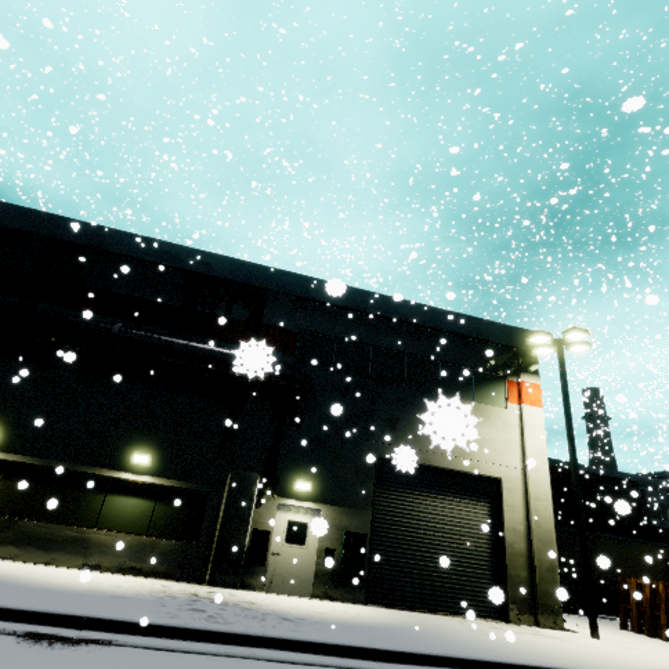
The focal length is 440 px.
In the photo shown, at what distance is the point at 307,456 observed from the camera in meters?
15.6

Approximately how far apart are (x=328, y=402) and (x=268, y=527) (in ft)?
14.9

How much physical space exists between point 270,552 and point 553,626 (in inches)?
388

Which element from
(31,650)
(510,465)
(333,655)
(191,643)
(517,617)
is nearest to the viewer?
(31,650)

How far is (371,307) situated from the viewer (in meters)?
18.2

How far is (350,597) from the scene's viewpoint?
14453 millimetres

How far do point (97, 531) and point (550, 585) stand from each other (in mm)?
15002

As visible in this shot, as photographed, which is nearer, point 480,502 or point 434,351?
point 480,502

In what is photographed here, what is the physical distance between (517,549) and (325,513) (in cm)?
715

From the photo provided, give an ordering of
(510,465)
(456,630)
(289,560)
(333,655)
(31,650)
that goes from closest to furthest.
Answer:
(31,650) < (333,655) < (456,630) < (289,560) < (510,465)

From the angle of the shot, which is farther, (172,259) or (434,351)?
(434,351)

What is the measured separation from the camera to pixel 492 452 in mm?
17587

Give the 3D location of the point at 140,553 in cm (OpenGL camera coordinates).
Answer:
(-573, -642, -1332)

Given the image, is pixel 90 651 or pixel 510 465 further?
pixel 510 465

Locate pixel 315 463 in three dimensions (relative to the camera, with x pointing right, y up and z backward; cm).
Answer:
(-66, -444, -1562)

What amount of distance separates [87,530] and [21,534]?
1.71 m

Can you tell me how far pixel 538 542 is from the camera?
1657cm

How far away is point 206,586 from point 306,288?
1046 centimetres

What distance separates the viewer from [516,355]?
1951 centimetres

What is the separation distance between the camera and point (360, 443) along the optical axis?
642 inches

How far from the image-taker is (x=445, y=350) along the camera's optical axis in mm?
18710

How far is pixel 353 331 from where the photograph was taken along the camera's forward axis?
17870 millimetres

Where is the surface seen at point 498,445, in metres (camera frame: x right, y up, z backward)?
(6.37, -4.30, -17.77)
